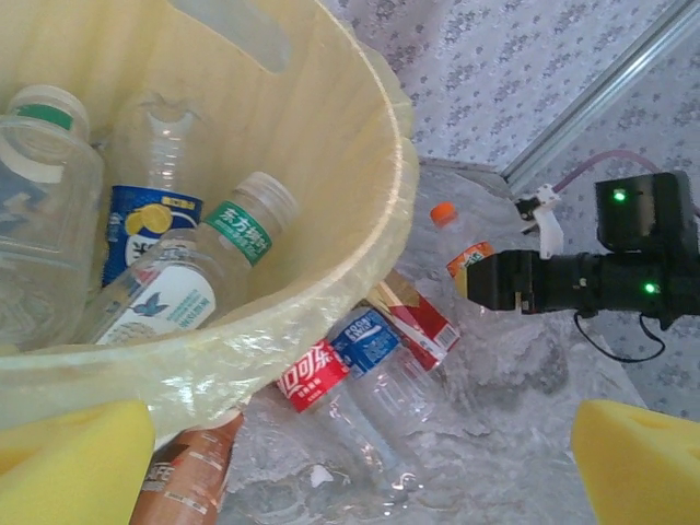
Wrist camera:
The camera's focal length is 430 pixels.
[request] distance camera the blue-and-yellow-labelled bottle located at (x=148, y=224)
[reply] 25.9 centimeters
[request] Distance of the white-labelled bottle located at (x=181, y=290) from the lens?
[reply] 21.7 centimeters
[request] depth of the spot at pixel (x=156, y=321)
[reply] 21.2 centimeters
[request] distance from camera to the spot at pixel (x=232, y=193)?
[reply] 25.5 centimeters
